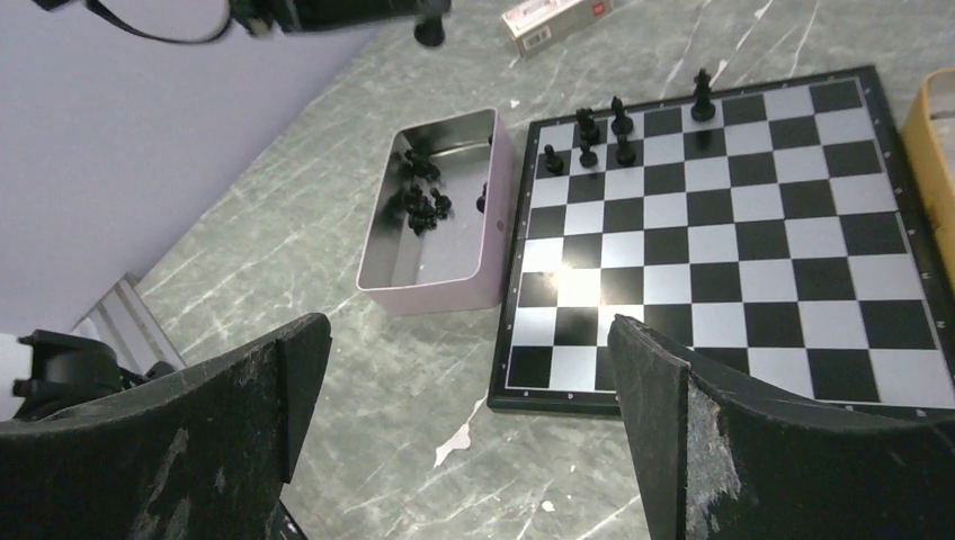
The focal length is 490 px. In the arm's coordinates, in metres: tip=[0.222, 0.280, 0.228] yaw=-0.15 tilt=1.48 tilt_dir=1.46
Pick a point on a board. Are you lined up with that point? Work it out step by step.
Board: pixel (747, 241)
Where the gripper would land if it went straight down: (598, 472)
Error right in the picture ≈ 0.125 m
Error up in the picture ≈ 0.140 m
Picture right, in the arm's axes = (cos(yaw), sin(yaw)) = (cos(-0.15), sin(-0.15)) = (0.989, -0.149)
Picture up, in the arm's axes = (-sin(yaw), cos(yaw)) = (0.149, 0.989)
Move = error right × picture right + error up × picture up = 0.125 × (0.989, -0.149) + 0.140 × (0.149, 0.989) = (0.144, 0.120) m
New position = tip + move = (0.222, 0.280) + (0.144, 0.120) = (0.366, 0.400) m
Distance to move = √(0.144² + 0.120²) = 0.187 m
Lined up (within 0.02 m)? 0.187 ≥ 0.02, so no
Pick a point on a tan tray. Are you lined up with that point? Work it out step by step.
Tan tray: pixel (929, 124)
Where the gripper would land if it went straight down: (598, 472)
Error right in the picture ≈ 0.240 m
Error up in the picture ≈ 0.179 m
Picture right, in the arm's axes = (cos(yaw), sin(yaw)) = (cos(-0.15), sin(-0.15)) = (0.989, -0.149)
Picture up, in the arm's axes = (-sin(yaw), cos(yaw)) = (0.149, 0.989)
Move = error right × picture right + error up × picture up = 0.240 × (0.989, -0.149) + 0.179 × (0.149, 0.989) = (0.264, 0.141) m
New position = tip + move = (0.222, 0.280) + (0.264, 0.141) = (0.486, 0.421) m
Distance to move = √(0.264² + 0.141²) = 0.299 m
Lined up (within 0.02 m)? 0.299 ≥ 0.02, so no
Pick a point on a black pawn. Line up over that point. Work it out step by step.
Black pawn: pixel (552, 160)
Where the gripper would land if it went straight down: (598, 472)
Error right in the picture ≈ -0.003 m
Error up in the picture ≈ 0.257 m
Picture right, in the arm's axes = (cos(yaw), sin(yaw)) = (cos(-0.15), sin(-0.15)) = (0.989, -0.149)
Picture up, in the arm's axes = (-sin(yaw), cos(yaw)) = (0.149, 0.989)
Move = error right × picture right + error up × picture up = -0.003 × (0.989, -0.149) + 0.257 × (0.149, 0.989) = (0.035, 0.255) m
New position = tip + move = (0.222, 0.280) + (0.035, 0.255) = (0.257, 0.535) m
Distance to move = √(0.035² + 0.255²) = 0.257 m
Lined up before the move (within 0.02 m)? 0.257 ≥ 0.02, so no
